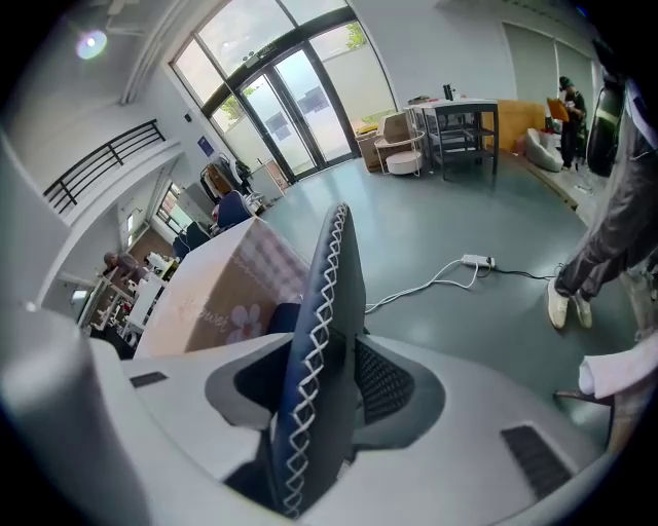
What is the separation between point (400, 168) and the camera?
1634 mm

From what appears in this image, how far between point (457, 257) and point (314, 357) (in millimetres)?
1127

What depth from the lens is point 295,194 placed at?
113.36 inches

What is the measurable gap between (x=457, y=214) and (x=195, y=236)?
3244 millimetres

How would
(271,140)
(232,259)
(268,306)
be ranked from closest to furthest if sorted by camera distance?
(232,259) → (268,306) → (271,140)

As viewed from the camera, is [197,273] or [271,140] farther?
[271,140]

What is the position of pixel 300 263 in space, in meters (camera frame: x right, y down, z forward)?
(-0.115, 0.010, 0.641)

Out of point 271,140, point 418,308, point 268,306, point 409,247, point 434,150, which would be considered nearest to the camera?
point 268,306

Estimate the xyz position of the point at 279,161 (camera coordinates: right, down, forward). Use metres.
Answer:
(-1.106, -2.251, 3.072)

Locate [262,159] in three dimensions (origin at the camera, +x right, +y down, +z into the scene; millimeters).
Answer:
(-1519, -2363, 3075)

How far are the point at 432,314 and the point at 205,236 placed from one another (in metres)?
2.78

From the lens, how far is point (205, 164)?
2.90m

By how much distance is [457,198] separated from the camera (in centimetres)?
111.7

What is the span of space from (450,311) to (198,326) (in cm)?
102.0

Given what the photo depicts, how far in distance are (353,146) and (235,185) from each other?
8.610 feet

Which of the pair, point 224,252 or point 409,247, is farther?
point 409,247

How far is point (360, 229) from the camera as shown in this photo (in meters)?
1.42

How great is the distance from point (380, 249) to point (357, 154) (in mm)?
2653

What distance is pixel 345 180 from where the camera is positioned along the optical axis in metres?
2.32

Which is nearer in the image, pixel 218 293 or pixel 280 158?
pixel 218 293

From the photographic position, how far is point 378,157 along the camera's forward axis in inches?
76.29

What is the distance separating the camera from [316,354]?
2.97 inches

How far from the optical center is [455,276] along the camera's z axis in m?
0.76
